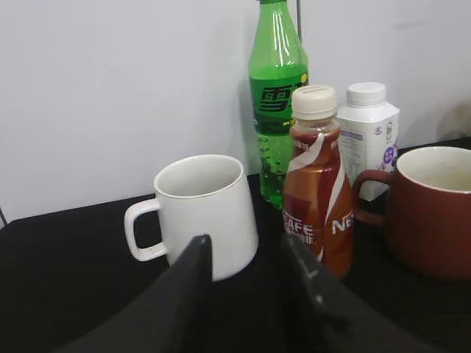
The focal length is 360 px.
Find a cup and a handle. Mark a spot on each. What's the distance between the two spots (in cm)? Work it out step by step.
Cup: pixel (185, 207), depth ≈ 26.8 cm
Handle: pixel (146, 254), depth ≈ 29.8 cm
Gap across the image ≈ 5.5 cm
Depth gap = 29.8 − 26.8 = 3.0 cm
Total distance = √(gap across the image² + depth gap²) = √(5.5² + 3.0²) = 6.3 cm
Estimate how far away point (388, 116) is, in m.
0.37
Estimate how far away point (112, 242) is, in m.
0.37
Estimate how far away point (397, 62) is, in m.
0.46
